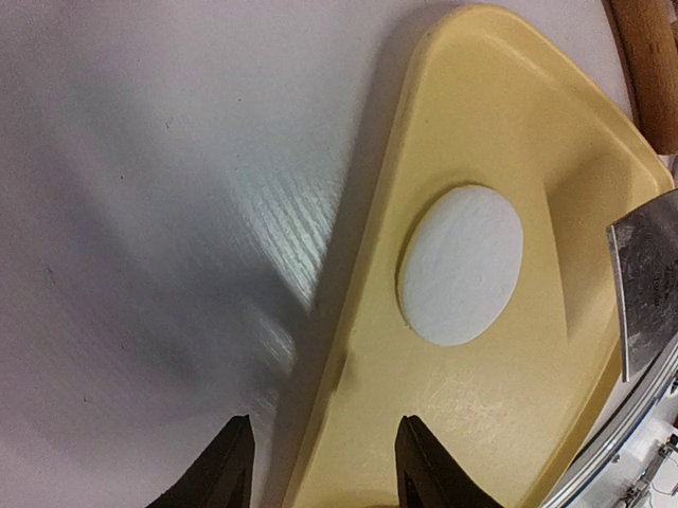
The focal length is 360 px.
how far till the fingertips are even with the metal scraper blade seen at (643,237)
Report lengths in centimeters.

3.0

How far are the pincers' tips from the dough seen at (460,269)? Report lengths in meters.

0.064

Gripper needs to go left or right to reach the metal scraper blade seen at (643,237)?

right

